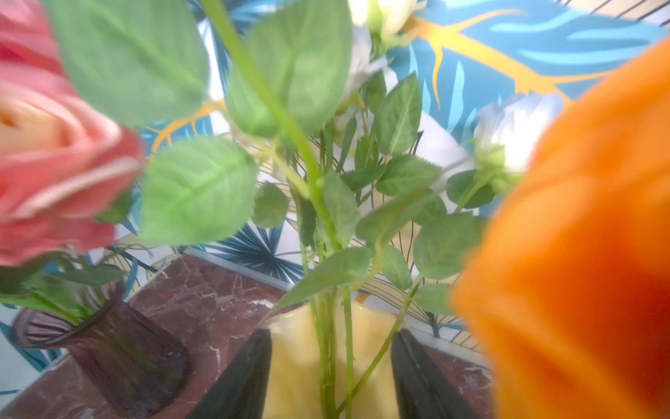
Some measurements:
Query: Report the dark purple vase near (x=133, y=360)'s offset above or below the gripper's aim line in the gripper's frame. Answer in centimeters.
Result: It's 22.8 cm down in the gripper's frame.
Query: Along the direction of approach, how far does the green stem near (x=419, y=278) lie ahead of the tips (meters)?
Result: 0.090 m along the approach axis.
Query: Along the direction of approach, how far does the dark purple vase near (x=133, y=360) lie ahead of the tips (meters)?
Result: 0.133 m along the approach axis.
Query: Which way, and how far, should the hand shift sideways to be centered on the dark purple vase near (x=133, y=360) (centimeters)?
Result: 26.6 cm left.
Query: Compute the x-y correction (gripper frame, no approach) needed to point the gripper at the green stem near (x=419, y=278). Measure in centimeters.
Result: It's 7.5 cm right and 5.1 cm down.
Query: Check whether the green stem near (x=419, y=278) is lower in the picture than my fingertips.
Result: No.
